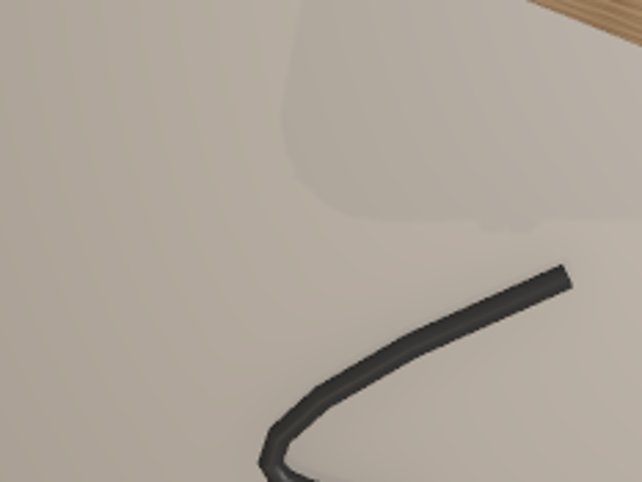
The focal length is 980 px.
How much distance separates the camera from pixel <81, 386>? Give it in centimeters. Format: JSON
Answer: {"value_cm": 25.3}
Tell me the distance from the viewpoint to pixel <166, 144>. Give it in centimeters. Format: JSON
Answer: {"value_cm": 24.2}
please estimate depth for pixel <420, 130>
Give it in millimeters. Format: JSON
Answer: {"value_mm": 234}
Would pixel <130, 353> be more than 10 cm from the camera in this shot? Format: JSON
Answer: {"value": true}
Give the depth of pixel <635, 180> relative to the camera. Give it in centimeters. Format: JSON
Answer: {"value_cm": 23.0}
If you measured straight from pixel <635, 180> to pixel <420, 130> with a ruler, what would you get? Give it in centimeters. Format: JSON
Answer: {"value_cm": 5.3}
